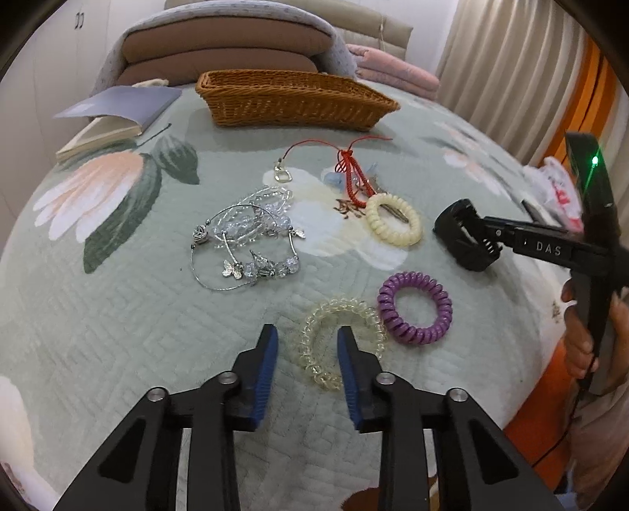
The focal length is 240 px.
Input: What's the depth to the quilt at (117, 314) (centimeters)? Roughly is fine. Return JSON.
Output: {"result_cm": 11}
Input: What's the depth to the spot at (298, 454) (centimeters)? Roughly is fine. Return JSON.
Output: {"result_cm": 9}
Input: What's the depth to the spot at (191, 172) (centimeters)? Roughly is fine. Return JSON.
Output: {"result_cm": 20}
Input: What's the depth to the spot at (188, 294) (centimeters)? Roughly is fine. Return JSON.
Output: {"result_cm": 13}
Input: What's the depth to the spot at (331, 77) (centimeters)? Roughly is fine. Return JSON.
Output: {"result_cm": 36}
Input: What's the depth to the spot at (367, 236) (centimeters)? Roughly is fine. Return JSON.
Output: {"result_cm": 18}
